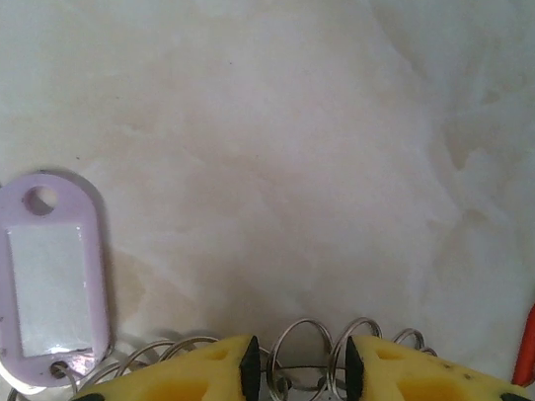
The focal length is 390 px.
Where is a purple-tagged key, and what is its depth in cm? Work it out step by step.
Pixel: (42, 246)
Edge pixels: (35, 173), (59, 385)
Size in the image = √((59 − 35)² + (385 − 173)²) = 213 px
Real size ≈ 5.0 cm
Depth = focal length × real size / size in the image = 390 × 5.0 / 213 = 9.2 cm
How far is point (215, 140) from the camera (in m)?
0.095
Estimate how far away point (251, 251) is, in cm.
10.0
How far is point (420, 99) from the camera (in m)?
0.106
